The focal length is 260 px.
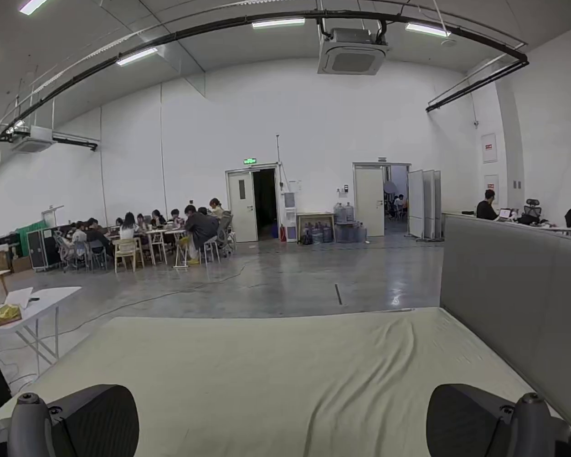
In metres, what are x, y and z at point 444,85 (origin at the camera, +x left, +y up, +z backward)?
(-4.996, 4.734, -6.577)

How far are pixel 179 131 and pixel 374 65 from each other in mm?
5756

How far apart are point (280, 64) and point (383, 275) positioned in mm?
6585

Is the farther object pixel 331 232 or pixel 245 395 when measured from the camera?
pixel 331 232

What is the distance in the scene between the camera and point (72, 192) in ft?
24.202

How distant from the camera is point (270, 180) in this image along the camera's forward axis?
24.988 ft

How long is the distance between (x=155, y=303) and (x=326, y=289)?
2231mm

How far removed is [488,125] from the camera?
5.960 m

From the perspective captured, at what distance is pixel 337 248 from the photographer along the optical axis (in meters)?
5.904

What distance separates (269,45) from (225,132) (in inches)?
109.61

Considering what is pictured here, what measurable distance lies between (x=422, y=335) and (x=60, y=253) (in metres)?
7.937

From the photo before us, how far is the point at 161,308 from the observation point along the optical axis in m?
2.777

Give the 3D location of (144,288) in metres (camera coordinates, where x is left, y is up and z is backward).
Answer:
(2.253, -0.886, -3.648)

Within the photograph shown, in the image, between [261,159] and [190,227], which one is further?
[261,159]

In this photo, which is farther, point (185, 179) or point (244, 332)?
point (185, 179)

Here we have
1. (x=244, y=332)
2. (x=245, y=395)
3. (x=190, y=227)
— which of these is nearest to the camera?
(x=245, y=395)

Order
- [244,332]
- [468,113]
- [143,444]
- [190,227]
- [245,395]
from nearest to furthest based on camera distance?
[143,444] < [245,395] < [244,332] < [190,227] < [468,113]

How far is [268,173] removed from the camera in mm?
7593

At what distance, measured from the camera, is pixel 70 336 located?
1953 mm

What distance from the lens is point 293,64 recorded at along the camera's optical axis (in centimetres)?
679.0

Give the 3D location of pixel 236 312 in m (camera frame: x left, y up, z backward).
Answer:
(0.523, -0.881, -2.602)

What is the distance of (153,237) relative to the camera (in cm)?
535.9

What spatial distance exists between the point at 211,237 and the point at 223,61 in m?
5.315
